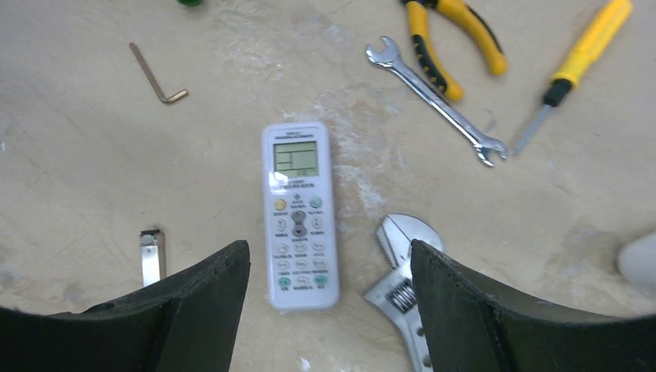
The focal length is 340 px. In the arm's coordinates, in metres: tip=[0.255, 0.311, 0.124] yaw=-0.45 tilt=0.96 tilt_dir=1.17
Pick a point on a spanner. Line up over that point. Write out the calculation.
Spanner: at (386, 58)
Where the gripper would land: (338, 246)
Error right in the picture ≈ 0.036 m
Error up in the picture ≈ 0.143 m
Picture right, in the arm's axes = (cos(yaw), sin(yaw)) = (cos(-0.45), sin(-0.45)) = (0.900, -0.435)
Picture up, in the arm's axes = (-sin(yaw), cos(yaw)) = (0.435, 0.900)
Move = error right × picture right + error up × picture up = 0.036 × (0.900, -0.435) + 0.143 × (0.435, 0.900) = (0.095, 0.113) m
Goal = tip + move = (0.255, 0.311) + (0.095, 0.113) = (0.350, 0.424) m
Distance to move = √(0.095² + 0.113²) = 0.148 m
Already lined up (within 0.02 m)? 0.148 ≥ 0.02, so no
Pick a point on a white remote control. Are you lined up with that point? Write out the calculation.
White remote control: at (297, 177)
Where the gripper would land: (338, 246)
Error right in the picture ≈ -0.029 m
Error up in the picture ≈ 0.047 m
Picture right, in the arm's axes = (cos(yaw), sin(yaw)) = (cos(-0.45), sin(-0.45)) = (0.900, -0.435)
Picture up, in the arm's axes = (-sin(yaw), cos(yaw)) = (0.435, 0.900)
Move = error right × picture right + error up × picture up = -0.029 × (0.900, -0.435) + 0.047 × (0.435, 0.900) = (-0.006, 0.055) m
Goal = tip + move = (0.255, 0.311) + (-0.006, 0.055) = (0.249, 0.366) m
Distance to move = √((-0.006)² + 0.055²) = 0.055 m
Lined up (within 0.02 m)? 0.055 ≥ 0.02, so no
